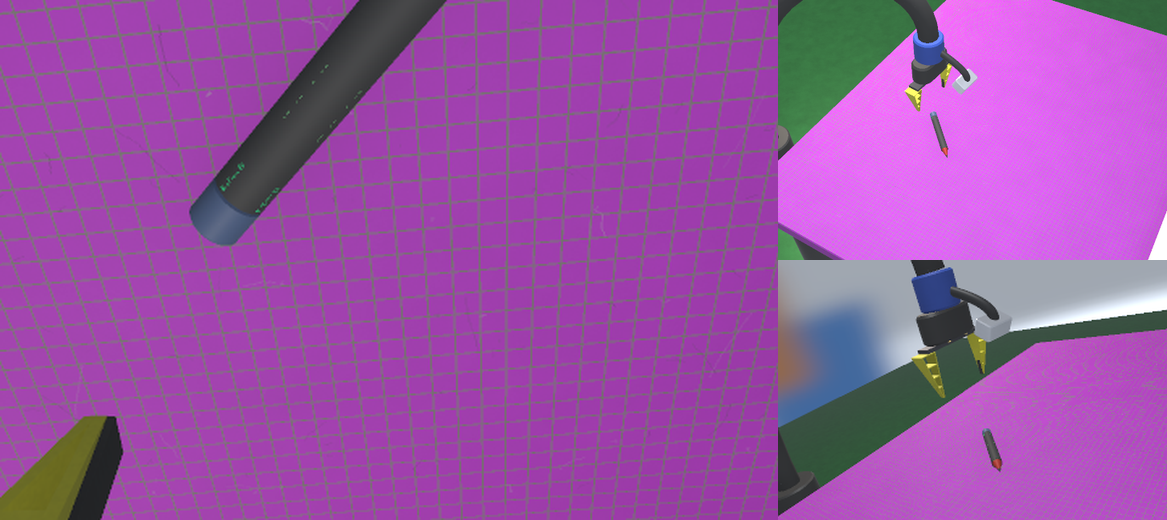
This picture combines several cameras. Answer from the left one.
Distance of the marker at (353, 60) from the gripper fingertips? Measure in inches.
4.4 in away.
